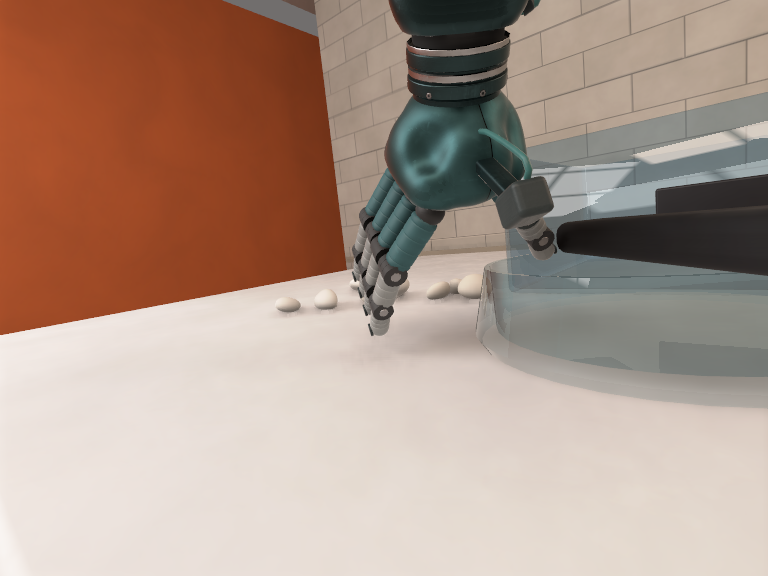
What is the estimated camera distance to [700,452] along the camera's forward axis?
0.501ft

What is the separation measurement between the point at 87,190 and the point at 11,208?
9.55 inches

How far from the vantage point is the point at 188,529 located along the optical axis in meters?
0.141

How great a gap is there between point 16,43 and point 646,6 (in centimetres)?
207.0

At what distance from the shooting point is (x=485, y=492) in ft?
0.471

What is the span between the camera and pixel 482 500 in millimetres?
140

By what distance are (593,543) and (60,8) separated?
2.198m

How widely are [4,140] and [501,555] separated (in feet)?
6.403

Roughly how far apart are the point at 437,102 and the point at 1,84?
6.153 ft

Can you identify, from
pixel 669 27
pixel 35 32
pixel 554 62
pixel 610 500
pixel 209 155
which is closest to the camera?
pixel 610 500

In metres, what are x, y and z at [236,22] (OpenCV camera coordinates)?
(-0.747, -1.344, 2.050)

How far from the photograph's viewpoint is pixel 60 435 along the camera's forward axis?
23.5 centimetres

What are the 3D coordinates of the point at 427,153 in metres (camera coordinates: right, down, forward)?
(0.027, -0.083, 0.248)

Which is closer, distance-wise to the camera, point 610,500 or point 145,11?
point 610,500

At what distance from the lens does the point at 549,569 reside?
4.30 inches

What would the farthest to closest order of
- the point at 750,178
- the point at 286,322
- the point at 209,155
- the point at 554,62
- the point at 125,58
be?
1. the point at 209,155
2. the point at 125,58
3. the point at 554,62
4. the point at 286,322
5. the point at 750,178

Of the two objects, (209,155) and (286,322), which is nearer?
(286,322)

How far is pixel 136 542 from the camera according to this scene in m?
0.138

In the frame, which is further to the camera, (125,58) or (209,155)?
(209,155)

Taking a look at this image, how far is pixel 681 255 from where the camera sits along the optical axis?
204mm

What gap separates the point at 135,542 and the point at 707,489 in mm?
192

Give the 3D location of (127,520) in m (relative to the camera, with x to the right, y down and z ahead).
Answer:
(-0.095, 0.086, 0.150)

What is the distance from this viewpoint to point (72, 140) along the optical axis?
60.81 inches
